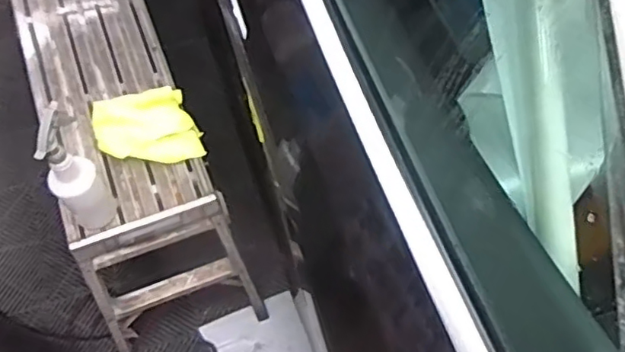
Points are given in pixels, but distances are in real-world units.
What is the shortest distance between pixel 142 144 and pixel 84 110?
0.565 ft

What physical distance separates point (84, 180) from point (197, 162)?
0.256m

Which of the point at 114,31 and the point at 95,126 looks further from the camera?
the point at 114,31

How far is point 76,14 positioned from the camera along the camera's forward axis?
1.448 metres

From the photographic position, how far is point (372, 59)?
1194 millimetres

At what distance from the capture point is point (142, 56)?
4.595 feet

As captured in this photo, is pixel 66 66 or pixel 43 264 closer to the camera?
pixel 66 66

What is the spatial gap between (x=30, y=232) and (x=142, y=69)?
0.695 m

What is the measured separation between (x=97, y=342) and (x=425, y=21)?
3.738 ft

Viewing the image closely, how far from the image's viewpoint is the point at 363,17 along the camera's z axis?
3.854 ft

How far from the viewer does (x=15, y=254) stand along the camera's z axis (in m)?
1.715

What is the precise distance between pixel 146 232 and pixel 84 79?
0.414m

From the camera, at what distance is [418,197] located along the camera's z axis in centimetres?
63.8

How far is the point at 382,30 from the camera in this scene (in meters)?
1.176

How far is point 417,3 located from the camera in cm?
114.7

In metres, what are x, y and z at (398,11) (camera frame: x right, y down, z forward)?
(0.168, -0.323, 1.160)

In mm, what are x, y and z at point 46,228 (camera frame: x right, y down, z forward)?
(-788, 153, 1723)

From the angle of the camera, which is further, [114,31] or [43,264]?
[43,264]

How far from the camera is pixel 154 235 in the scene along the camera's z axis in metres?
1.261

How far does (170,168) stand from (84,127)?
0.220m

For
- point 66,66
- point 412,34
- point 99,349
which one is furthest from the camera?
point 99,349

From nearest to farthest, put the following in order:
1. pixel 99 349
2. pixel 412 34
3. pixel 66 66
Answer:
pixel 412 34, pixel 66 66, pixel 99 349

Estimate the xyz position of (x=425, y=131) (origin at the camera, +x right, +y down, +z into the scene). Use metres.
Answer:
(0.226, -0.090, 1.195)
